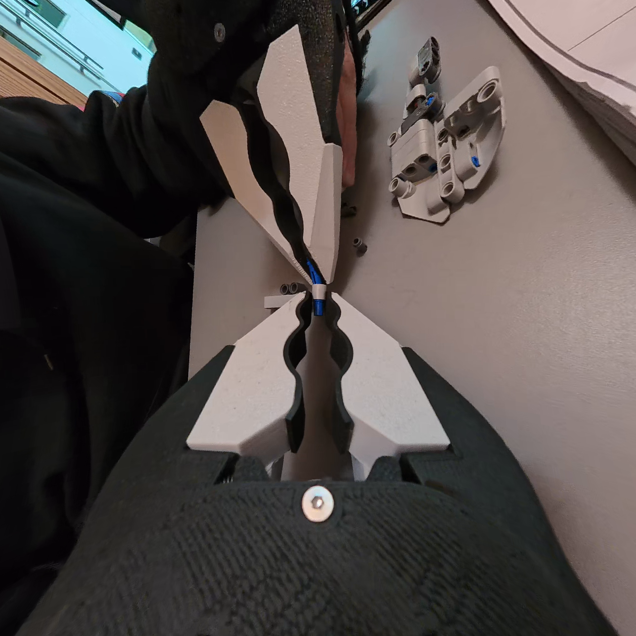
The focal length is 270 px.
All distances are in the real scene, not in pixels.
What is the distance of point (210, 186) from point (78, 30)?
5066 millimetres

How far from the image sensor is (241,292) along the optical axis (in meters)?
0.22

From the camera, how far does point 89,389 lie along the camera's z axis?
0.698 feet

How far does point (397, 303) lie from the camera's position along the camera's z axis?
135 mm

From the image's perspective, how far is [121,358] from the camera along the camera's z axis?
231mm

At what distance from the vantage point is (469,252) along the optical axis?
0.394 feet

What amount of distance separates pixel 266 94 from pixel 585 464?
178 millimetres

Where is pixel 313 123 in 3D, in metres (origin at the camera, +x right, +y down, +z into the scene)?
(-0.002, -0.080, 0.110)

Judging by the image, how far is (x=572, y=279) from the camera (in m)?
0.10

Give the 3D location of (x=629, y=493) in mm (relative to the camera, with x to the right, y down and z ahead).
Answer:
(89, 50, 76)

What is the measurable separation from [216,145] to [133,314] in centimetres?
18.4

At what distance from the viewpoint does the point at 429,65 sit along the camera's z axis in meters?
0.14

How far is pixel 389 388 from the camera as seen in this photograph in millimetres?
78

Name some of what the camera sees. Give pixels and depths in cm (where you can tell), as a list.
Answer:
- pale ring [318,292]
- grey built panel [447,148]: 12.6 cm

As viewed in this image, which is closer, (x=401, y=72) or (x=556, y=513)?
(x=556, y=513)

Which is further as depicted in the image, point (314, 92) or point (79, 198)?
point (79, 198)

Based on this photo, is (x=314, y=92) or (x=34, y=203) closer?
(x=314, y=92)

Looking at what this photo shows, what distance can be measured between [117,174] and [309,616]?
0.40 m
